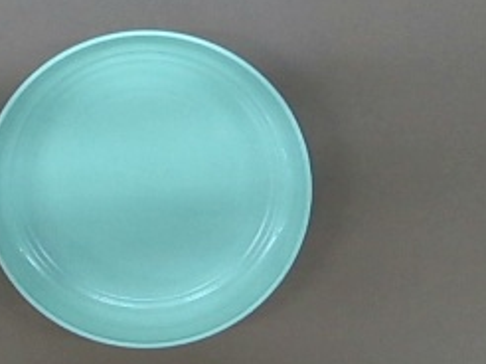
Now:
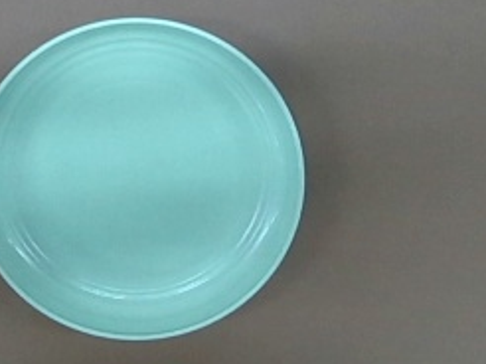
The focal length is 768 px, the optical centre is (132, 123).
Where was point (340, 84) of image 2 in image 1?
[347, 96]
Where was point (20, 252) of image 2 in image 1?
[31, 259]
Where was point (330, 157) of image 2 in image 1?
[337, 168]
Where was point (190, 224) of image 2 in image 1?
[198, 234]
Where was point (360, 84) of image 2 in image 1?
[367, 97]
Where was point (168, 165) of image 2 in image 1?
[178, 175]
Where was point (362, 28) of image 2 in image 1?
[369, 42]
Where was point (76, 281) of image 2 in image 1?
[85, 289]
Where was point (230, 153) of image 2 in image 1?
[238, 164]
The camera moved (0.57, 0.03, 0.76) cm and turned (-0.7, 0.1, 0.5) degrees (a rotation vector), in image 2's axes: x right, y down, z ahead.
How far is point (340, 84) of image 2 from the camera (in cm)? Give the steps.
Same point in image 1: (347, 96)
Lens distortion: small
Without the rotation = (347, 96) rotated by (0.7, -0.1, -0.5) degrees = (345, 85)
Parallax in x = 345 - 340 = 5 px, too small to triangulate
Estimated depth: about 46.4 cm
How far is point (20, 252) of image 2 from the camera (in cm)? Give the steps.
Same point in image 1: (31, 259)
Lens distortion: small
Without the rotation = (31, 259) rotated by (0.7, -0.1, -0.5) degrees = (31, 250)
Parallax in x = 31 - 20 = 11 px
Pixels from centre = 31 - 132 = -101 px
Depth = (focal length * move right - pixels from centre * move ahead) / parallax = (768 * 0.57 - (-101) * 0.76) / 11 = (437.76 - (-76.76)) / 11 = 514.52 / 11 = 46.8 cm
